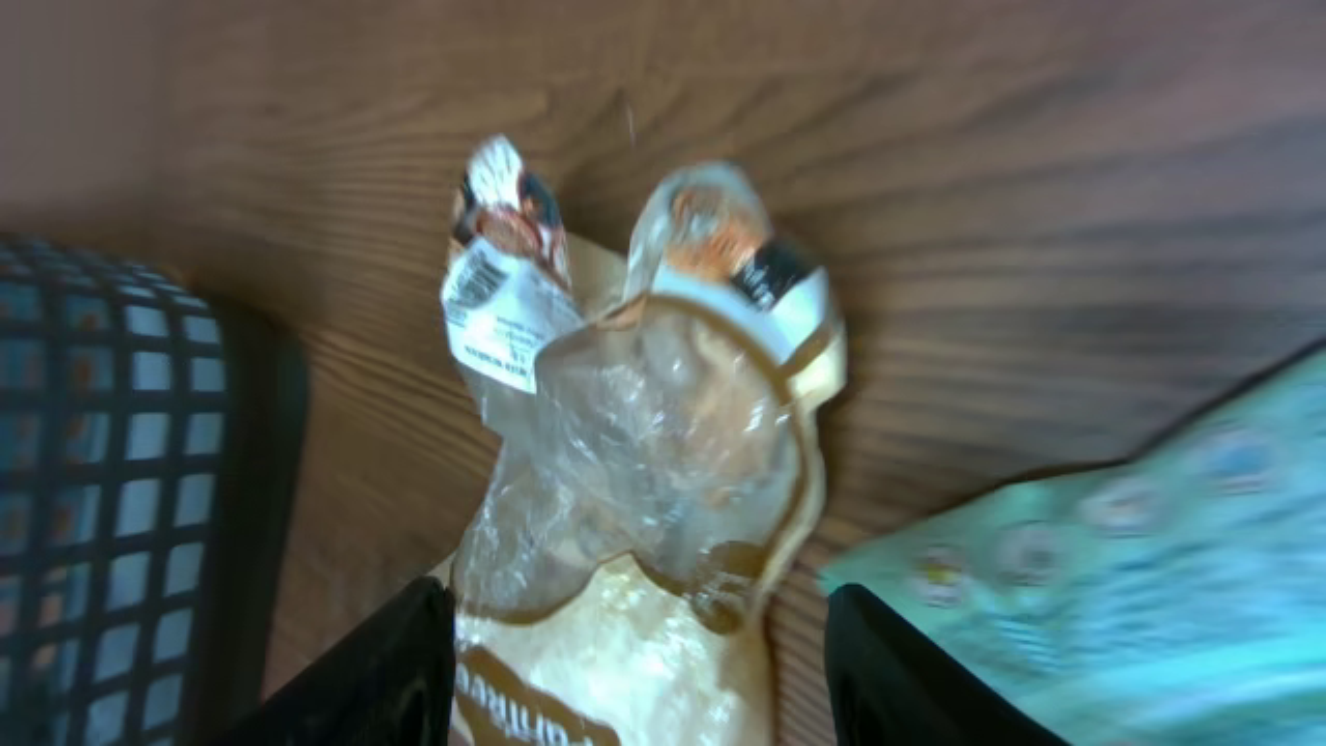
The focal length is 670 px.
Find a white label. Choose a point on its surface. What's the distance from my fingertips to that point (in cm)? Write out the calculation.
Where the fingertips would meet: at (655, 617), depth ≈ 9.5 cm
White label: at (508, 311), depth ≈ 18.5 cm
Forward = object depth - fingertip depth = 18.5 - 9.5 = 9.0 cm
Right of the fingertips ≈ -4.0 cm
Down from the fingertips ≈ -5.1 cm
Distance = √(forward² + right² + down²) = √(9.0² + (-4.0)² + (-5.1)²) = 11.1 cm
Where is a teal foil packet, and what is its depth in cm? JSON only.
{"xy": [1115, 587], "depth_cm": 12.1}
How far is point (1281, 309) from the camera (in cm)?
12.9
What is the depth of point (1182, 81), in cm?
14.0
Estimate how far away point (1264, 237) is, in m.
0.131
